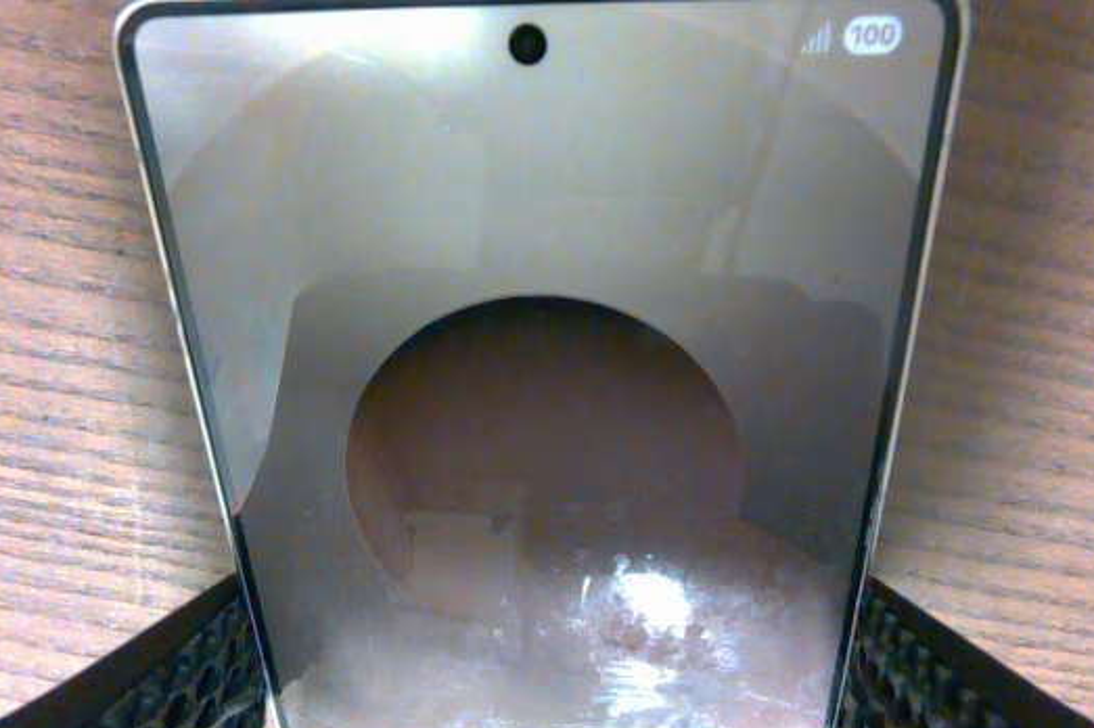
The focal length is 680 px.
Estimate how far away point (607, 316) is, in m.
0.077
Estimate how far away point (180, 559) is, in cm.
9.4
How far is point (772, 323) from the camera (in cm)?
7.7
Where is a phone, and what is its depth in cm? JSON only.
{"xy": [542, 220], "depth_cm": 7.3}
